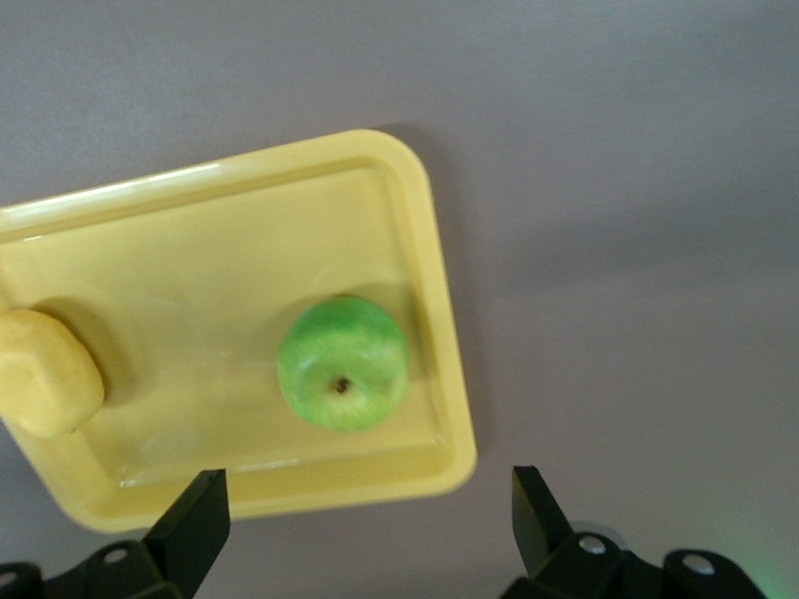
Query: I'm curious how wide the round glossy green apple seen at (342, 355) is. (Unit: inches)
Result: 3.0 in or so.
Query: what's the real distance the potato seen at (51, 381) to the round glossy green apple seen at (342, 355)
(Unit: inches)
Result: Looks like 7.7 in.
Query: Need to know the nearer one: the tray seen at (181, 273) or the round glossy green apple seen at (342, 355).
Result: The round glossy green apple, by the look of it.
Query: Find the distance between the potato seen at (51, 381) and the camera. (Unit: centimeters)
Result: Estimated at 30.7 cm.
